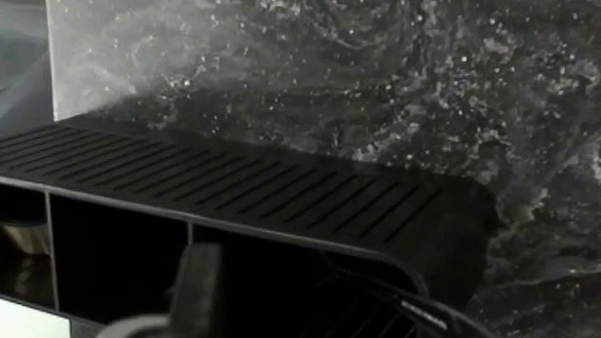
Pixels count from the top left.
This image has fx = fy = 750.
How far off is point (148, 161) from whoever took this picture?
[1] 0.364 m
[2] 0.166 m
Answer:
[1] 0.364 m
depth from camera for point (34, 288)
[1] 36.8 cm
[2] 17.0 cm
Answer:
[1] 36.8 cm
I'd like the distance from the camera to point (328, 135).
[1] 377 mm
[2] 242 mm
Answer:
[1] 377 mm
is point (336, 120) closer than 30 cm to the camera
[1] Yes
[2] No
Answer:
[2] No
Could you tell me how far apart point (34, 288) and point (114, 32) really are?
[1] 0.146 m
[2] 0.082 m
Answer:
[1] 0.146 m
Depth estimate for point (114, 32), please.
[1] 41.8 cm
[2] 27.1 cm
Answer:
[1] 41.8 cm
